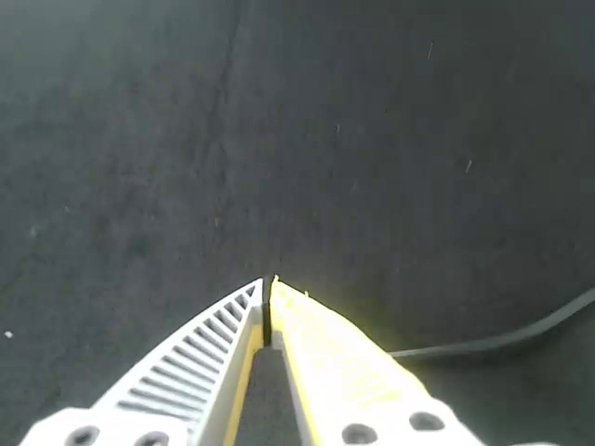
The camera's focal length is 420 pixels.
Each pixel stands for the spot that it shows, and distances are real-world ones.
need distance the spot at pixel <517, 321> to the spot at pixel <438, 19> 189 millimeters
Report the point-to-point distance between the spot at pixel <408, 230> and the spot at pixel <297, 88>. 106 millimeters
Which sits further from the lens, the spot at pixel <310, 288> or the spot at pixel <297, 88>? the spot at pixel <297, 88>
Would you say the spot at pixel <405, 317> or the spot at pixel <438, 19> is farther from the camera? the spot at pixel <438, 19>
